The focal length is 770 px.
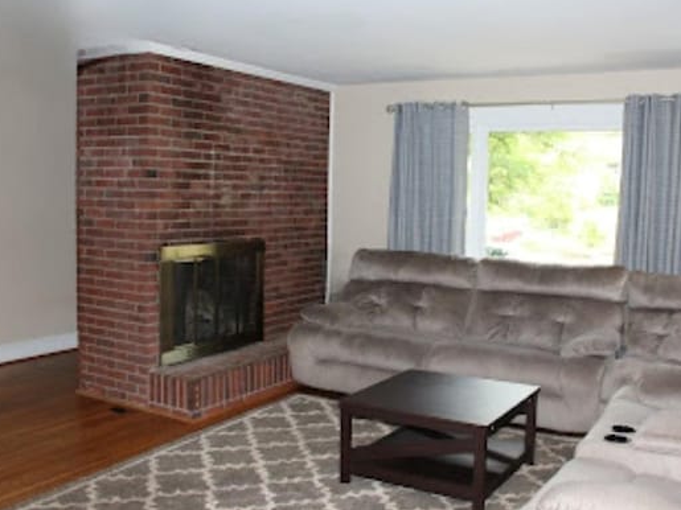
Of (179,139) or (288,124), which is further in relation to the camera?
(288,124)

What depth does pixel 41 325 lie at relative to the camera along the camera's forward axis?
19.3 feet

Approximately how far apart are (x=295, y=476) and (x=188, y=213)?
74.5 inches

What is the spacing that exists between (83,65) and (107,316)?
1.51 meters

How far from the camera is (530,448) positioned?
12.1 ft

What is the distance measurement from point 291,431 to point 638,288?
2193mm

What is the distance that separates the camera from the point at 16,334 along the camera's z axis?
5700 mm

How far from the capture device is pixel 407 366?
4.55 metres

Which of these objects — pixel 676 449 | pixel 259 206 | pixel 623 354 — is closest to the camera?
pixel 676 449

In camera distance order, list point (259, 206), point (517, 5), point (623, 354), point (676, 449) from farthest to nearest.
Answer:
point (259, 206) → point (623, 354) → point (517, 5) → point (676, 449)

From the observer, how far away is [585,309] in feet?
15.0

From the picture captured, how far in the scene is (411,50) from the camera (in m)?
4.58

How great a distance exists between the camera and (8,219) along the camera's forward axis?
18.3ft

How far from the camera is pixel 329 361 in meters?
4.86

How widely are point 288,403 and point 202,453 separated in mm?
954

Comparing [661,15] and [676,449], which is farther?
[661,15]

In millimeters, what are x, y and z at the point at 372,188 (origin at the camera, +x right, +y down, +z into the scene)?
(253, -530, 6084)

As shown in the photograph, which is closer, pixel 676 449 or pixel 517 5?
pixel 676 449

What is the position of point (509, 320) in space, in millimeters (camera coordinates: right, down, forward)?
(1071, 414, 4796)

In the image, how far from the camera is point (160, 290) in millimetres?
4584

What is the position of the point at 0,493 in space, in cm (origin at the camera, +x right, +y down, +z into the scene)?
(-144, 101, 329)

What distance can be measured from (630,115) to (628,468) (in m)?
2.92

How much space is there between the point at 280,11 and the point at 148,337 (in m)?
2.06
